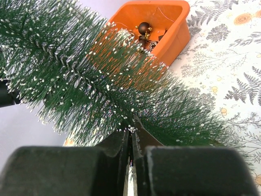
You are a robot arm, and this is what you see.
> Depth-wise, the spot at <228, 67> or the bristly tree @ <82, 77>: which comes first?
the bristly tree @ <82, 77>
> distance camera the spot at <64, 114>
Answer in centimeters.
13.3 centimeters
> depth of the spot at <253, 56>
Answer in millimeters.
344 millimeters
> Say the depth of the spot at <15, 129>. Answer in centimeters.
61.5 centimeters
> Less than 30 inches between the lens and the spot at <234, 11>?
yes
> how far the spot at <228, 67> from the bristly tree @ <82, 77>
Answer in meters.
0.359 meters
